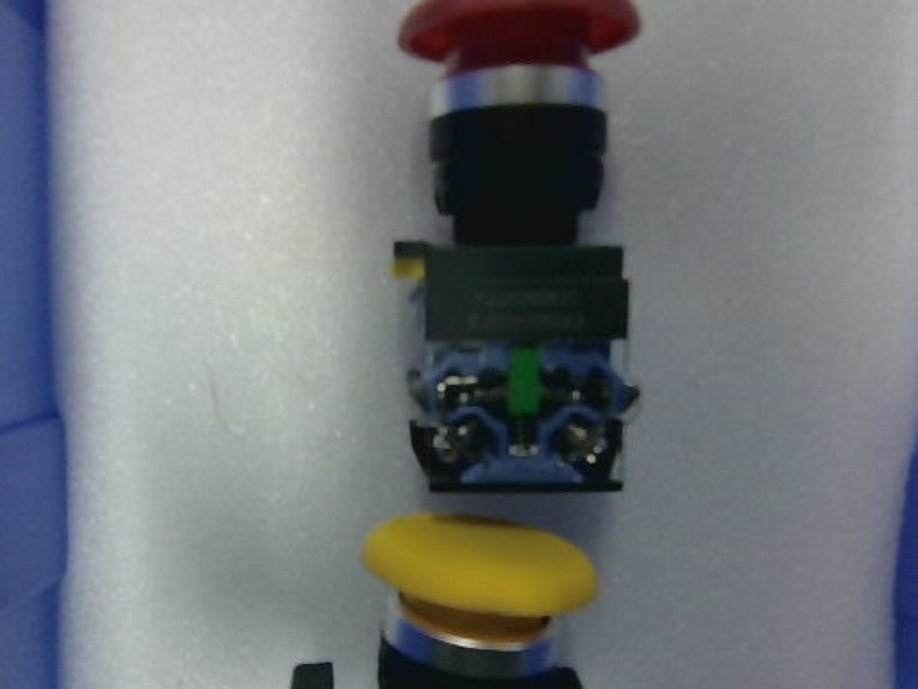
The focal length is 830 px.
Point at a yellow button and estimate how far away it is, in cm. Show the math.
Location: (451, 561)
Edge pixels: (364, 546), (597, 585)
Size in the image = sqrt((597 - 364)^2 + (585 - 546)^2) = 236 px
True size: about 4.3 cm
Distance from the camera = focal length * true size / size in the image = 830 * 4.3 / 236 = 15.1 cm
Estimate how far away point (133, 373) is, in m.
0.165
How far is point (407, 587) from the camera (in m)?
0.146
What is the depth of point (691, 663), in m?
0.170
